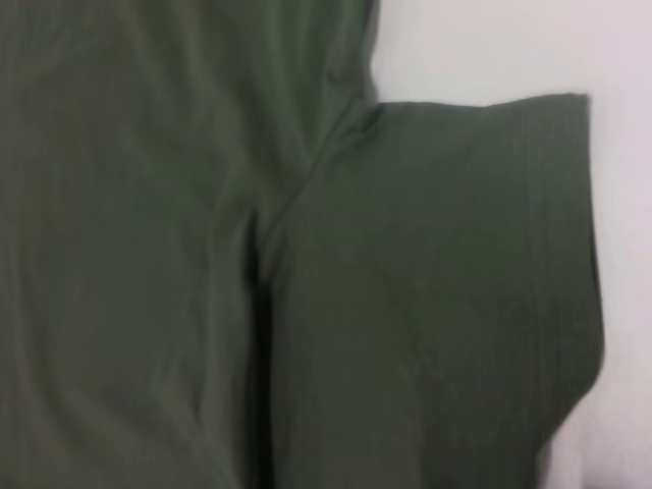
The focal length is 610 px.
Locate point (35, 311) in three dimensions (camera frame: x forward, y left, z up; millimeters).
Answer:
(341, 162, -35)

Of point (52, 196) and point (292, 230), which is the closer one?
point (292, 230)

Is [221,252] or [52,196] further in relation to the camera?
[52,196]

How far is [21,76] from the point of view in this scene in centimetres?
38.3

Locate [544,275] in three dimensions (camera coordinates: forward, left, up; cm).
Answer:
(22.8, -7.8, -1.1)

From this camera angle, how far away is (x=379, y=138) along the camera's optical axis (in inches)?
10.43

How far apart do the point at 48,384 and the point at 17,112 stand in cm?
16.8

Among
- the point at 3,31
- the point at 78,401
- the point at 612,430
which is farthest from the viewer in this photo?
the point at 3,31

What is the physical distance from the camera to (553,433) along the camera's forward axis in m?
0.225

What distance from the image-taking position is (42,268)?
344mm

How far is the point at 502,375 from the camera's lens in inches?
8.99

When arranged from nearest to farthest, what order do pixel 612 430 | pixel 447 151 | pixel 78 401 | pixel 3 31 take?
pixel 612 430
pixel 447 151
pixel 78 401
pixel 3 31

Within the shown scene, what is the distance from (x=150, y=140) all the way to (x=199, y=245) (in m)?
0.068

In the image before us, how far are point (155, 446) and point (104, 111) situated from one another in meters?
0.179

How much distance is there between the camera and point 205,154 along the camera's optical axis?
301 mm

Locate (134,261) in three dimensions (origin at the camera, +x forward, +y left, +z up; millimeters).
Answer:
(312, 99, -7)

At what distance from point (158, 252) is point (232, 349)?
0.068 meters

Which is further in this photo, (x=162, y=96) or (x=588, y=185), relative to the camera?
(x=162, y=96)

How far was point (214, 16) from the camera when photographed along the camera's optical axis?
0.311 metres

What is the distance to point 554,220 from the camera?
229mm

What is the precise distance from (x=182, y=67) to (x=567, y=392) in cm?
23.4

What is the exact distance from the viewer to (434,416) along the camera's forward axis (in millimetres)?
236

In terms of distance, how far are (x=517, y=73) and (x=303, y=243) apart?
4.38 inches
